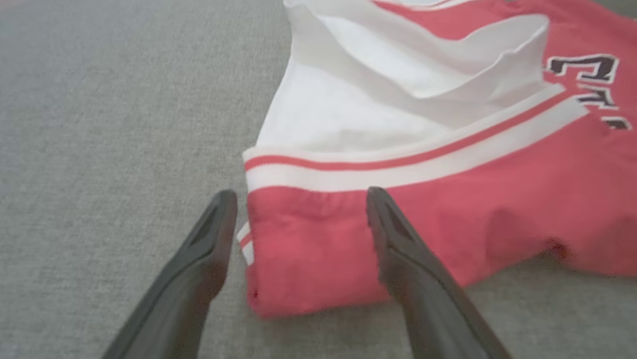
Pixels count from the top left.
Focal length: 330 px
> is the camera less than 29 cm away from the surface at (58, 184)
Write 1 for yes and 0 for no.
1
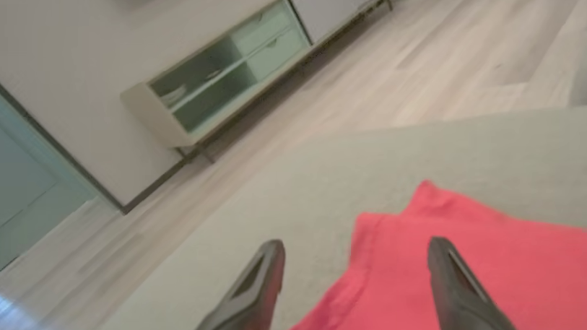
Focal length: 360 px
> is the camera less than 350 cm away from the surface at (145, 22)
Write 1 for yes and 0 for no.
1
